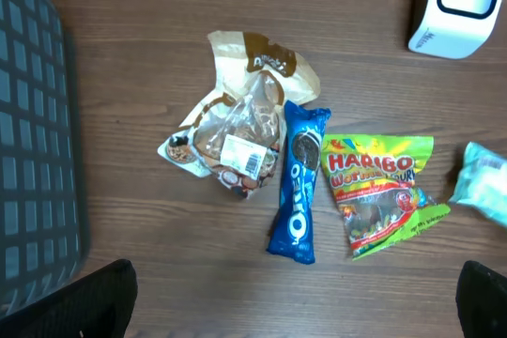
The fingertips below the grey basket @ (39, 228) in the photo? Yes.
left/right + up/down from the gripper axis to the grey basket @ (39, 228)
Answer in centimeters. Move the gripper 23.0 centimeters to the left and 9.7 centimeters down.
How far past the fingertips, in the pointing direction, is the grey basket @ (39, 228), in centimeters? Something like 15.2 centimeters.
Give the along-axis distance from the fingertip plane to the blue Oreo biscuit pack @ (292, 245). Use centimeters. 21.2 centimeters or so.
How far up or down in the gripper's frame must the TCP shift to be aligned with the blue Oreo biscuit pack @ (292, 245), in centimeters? Go 16.5 centimeters down.
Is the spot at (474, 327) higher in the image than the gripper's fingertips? No.
